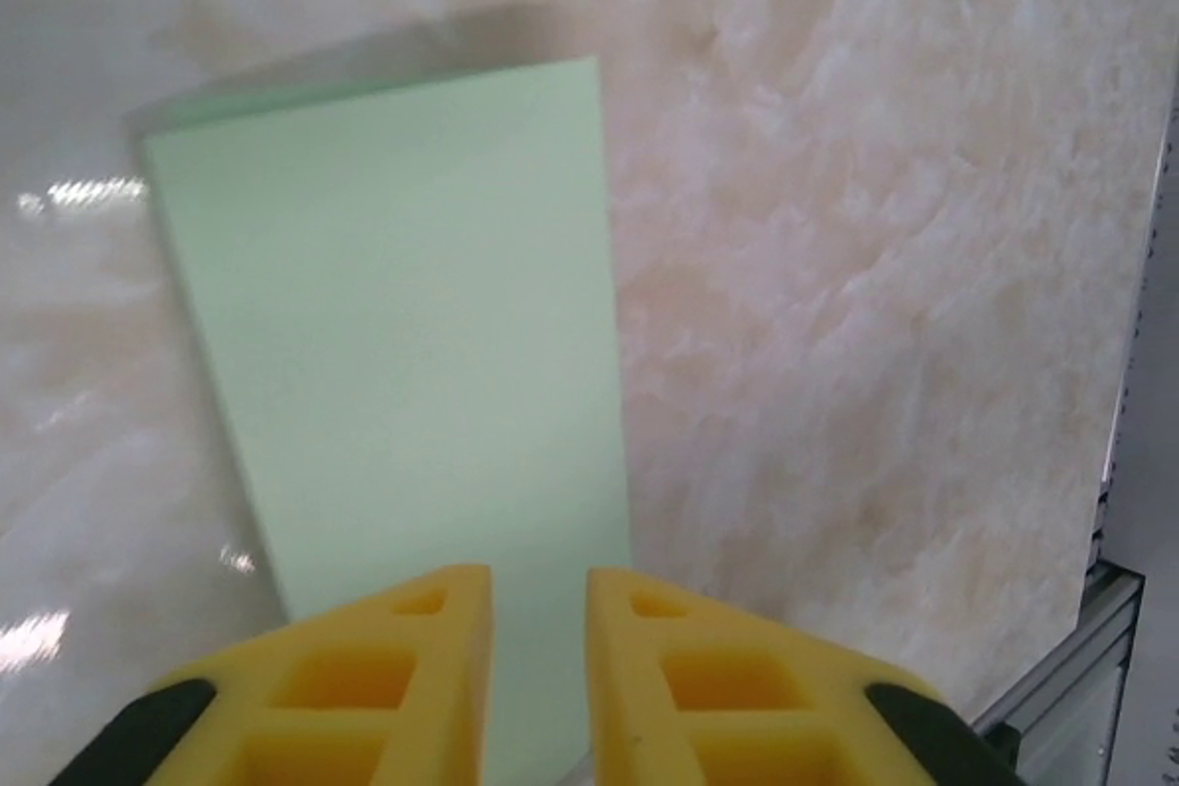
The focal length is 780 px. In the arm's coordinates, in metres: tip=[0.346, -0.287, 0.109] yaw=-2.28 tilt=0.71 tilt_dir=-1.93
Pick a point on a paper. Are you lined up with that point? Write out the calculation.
Paper: pixel (409, 332)
Where the gripper would land if lowered vertically: (285, 415)
Gap right in the picture ≈ 0.027 m
Gap up in the picture ≈ 0.015 m
Picture right, in the arm's axes = (cos(yaw), sin(yaw)) = (cos(-2.28), sin(-2.28)) = (-0.651, -0.759)
Picture up, in the arm's axes = (-sin(yaw), cos(yaw)) = (0.759, -0.651)
Move = gap right × picture right + gap up × picture up = 0.027 × (-0.651, -0.759) + 0.015 × (0.759, -0.651) = (-0.006, -0.030) m
Target = tip + move = (0.346, -0.287) + (-0.006, -0.030) = (0.340, -0.317) m
Distance to move = √((-0.006)² + (-0.030)²) = 0.031 m
Lined up (within 0.02 m)? 0.031 ≥ 0.02, so no
